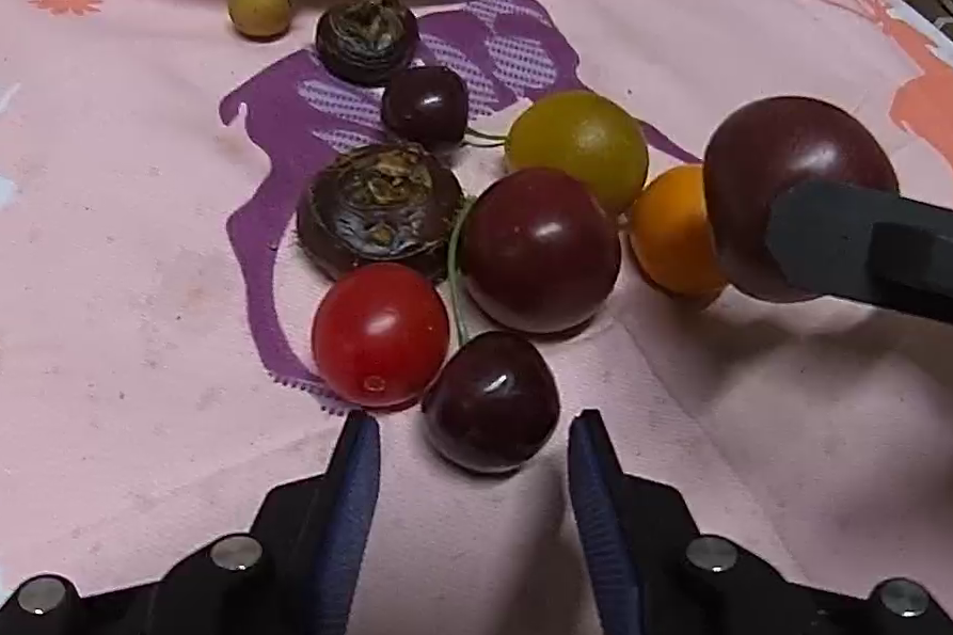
Suppose the orange kumquat moved straight down the image without any sideways drift. Would it end up in the left half of the frame?
no
Nudge the red cherry tomato at (380, 333) a little leftward in the picture: are the dark red plum and the red cherry tomato at (380, 333) then further apart or closer together?
further apart
If this image were projected onto a see-through screen, is the small tan fruit at (263, 2) on the right or left for viewers on the projector's side?
left
If a tool must reach the small tan fruit at (263, 2) from the side not facing the orange kumquat, is that left or right, from the camera's view?
left
Which way would a fan aimed from the red cherry tomato at (380, 333) at the dark red plum push the air, left or right as seen by the camera?
right
Of the statements the small tan fruit at (263, 2) is nearer or the red cherry tomato at (380, 333) is nearer, regarding closeness to the lens, which one is an error?
the small tan fruit is nearer
